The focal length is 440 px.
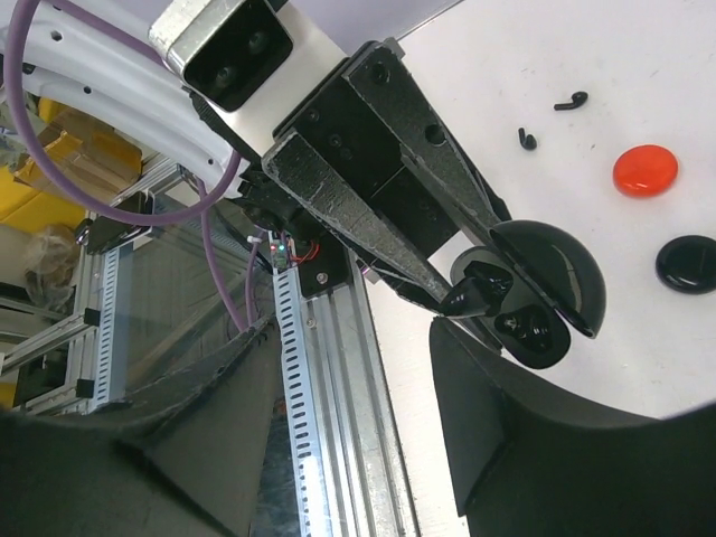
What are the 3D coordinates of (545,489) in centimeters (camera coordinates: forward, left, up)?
(6.0, -2.6, -3.0)

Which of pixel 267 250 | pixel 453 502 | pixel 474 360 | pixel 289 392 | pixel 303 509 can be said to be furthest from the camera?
pixel 267 250

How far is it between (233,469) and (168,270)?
73.6 cm

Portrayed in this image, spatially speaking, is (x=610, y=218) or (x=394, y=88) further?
(x=610, y=218)

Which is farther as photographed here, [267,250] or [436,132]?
[267,250]

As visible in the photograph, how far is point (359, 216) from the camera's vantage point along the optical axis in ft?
0.593

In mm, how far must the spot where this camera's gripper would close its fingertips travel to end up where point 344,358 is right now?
356

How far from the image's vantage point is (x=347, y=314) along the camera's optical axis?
0.512 meters

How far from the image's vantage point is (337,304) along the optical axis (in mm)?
524

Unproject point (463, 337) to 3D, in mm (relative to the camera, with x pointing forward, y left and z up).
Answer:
(118, -28, -18)

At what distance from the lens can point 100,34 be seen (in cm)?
28.2

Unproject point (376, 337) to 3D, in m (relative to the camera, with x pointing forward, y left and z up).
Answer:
(0.486, -0.019, -0.073)

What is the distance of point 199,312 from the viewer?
684mm

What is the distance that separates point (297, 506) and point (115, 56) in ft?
1.452

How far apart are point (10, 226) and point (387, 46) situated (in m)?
2.834

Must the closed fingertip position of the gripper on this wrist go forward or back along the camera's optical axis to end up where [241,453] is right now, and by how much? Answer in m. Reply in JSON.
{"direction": "back", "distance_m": 0.052}

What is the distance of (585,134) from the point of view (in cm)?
43.6

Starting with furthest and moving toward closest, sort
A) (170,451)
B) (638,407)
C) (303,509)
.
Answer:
1. (303,509)
2. (638,407)
3. (170,451)

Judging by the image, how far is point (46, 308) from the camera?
234.2cm

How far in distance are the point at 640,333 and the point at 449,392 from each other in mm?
322

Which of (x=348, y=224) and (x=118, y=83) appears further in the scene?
(x=118, y=83)

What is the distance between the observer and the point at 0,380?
829 millimetres

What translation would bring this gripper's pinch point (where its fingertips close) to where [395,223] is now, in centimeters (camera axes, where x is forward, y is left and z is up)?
(6.6, -1.9, 4.2)

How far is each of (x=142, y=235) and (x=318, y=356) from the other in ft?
1.493

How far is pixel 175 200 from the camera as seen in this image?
832 millimetres

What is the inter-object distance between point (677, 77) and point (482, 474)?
0.483 metres

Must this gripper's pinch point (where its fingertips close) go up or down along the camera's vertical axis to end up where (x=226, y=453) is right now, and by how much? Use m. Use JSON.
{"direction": "down", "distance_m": 0.019}
